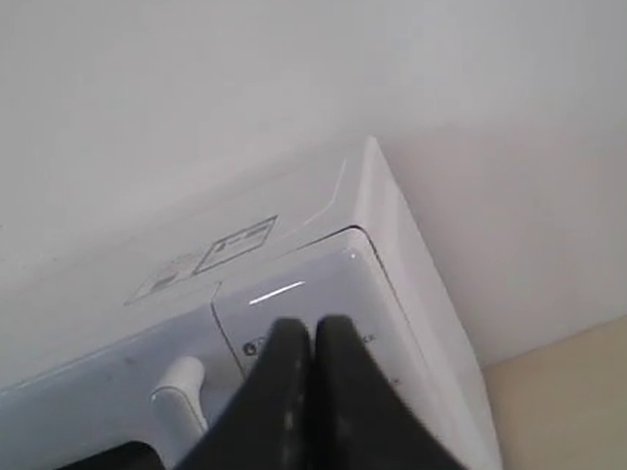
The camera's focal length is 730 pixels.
how much further back is pixel [67, 156] compared to pixel [119, 393]
Answer in mm. Digits only. 322
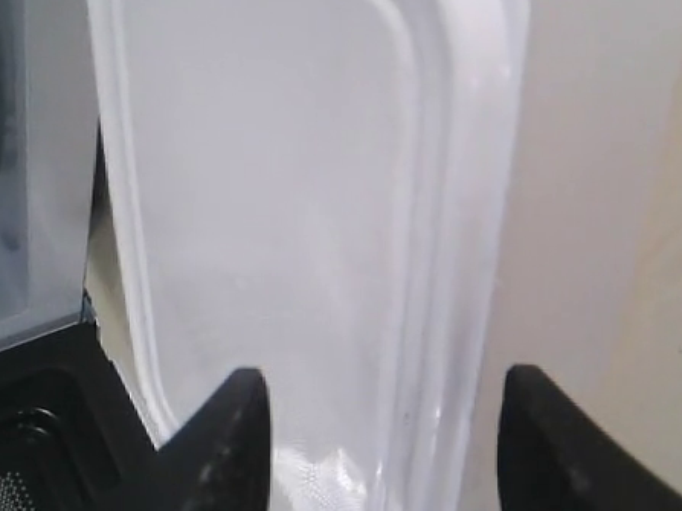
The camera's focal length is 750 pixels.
how much further back is pixel [670, 199] compared to pixel [531, 482]
Answer in mm. Digits only. 45
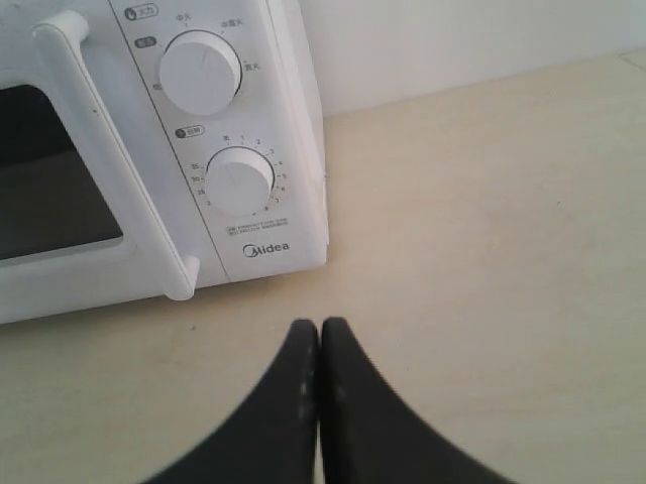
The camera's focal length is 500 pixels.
how much further back is pixel [398, 143] compared to pixel [185, 343]
Answer in mm. Digits only. 193
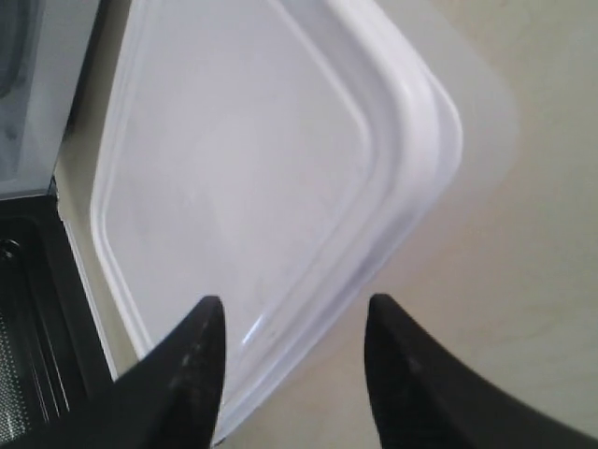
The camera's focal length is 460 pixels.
how much further back is pixel [433, 84] compared to pixel [567, 176]
Answer in mm. Digits only. 27
